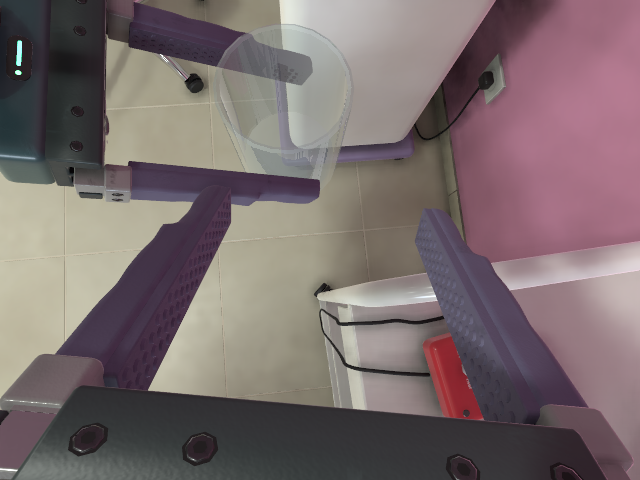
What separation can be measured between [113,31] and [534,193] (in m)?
0.84

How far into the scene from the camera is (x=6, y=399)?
65 mm

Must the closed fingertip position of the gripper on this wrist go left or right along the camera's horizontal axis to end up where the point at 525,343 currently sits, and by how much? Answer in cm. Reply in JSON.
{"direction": "right", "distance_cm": 4.8}

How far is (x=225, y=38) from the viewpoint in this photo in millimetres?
210

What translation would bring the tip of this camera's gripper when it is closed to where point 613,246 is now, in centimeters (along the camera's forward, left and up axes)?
(12.6, -21.9, -1.6)

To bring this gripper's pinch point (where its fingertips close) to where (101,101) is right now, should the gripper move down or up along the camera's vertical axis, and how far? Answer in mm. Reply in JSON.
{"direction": "up", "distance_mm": 49}

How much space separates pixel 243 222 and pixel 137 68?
61.7 cm

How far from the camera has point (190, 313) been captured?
115.5 centimetres

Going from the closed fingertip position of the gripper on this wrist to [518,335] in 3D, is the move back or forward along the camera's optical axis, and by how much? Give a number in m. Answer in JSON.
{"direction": "back", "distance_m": 0.071}

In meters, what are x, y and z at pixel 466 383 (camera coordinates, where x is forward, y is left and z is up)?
(0.384, -0.145, -0.142)

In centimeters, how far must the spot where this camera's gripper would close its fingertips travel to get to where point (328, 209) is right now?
105.9

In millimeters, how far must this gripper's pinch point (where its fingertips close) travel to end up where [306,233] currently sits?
1042

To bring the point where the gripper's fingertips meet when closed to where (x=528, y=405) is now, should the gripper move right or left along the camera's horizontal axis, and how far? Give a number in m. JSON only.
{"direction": "right", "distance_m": 0.040}

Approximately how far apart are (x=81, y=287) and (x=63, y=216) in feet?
0.74

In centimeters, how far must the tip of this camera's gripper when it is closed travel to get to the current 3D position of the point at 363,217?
106.8

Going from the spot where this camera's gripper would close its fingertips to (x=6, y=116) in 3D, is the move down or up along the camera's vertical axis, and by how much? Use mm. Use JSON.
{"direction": "up", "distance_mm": 37}

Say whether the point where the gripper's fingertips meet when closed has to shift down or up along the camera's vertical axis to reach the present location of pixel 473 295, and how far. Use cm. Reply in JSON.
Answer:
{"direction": "down", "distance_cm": 2.7}

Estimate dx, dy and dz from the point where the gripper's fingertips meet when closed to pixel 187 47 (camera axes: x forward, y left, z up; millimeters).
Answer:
(37, 73, 91)

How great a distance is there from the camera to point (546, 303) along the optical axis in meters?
0.44

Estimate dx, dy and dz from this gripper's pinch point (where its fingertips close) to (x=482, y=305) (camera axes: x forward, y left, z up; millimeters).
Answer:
(-60, -43, -29)
